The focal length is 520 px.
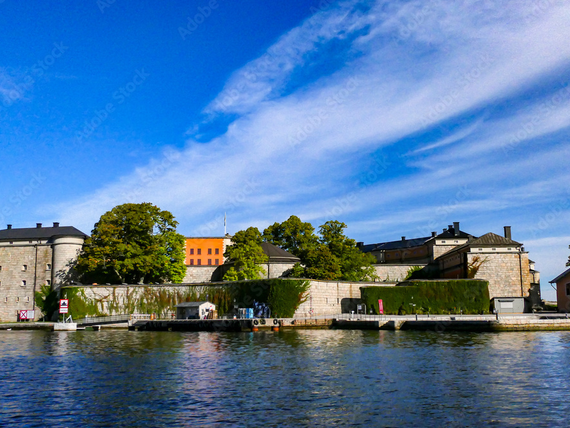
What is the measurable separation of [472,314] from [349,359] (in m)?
35.8

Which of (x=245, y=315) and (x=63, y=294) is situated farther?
(x=63, y=294)

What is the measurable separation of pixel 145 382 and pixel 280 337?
20.7m

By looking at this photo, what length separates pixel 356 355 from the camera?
27.8 m

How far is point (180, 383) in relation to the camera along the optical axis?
67.9ft

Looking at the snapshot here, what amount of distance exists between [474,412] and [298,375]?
8.39 meters

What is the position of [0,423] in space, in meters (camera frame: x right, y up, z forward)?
(-8.19, -6.02, 14.77)

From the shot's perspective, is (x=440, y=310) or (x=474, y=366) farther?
(x=440, y=310)

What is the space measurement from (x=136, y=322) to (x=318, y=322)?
67.8 ft

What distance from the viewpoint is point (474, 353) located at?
92.2 feet

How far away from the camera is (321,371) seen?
22.8 metres

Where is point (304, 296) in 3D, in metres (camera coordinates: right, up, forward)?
(2.05, -8.86, 55.17)

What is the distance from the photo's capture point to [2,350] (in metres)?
34.1

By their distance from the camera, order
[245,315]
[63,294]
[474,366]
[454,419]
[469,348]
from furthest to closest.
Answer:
[63,294]
[245,315]
[469,348]
[474,366]
[454,419]

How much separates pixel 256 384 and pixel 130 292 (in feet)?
151

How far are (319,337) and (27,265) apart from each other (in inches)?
1915

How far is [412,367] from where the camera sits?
23484mm

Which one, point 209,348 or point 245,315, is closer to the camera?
point 209,348

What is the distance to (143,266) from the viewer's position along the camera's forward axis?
211 feet

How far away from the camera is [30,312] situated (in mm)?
67601

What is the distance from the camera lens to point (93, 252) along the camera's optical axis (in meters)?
65.8

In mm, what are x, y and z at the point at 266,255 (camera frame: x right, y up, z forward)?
(-2469, -5543, 68356)

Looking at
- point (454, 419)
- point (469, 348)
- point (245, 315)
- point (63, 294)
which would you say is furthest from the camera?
point (63, 294)
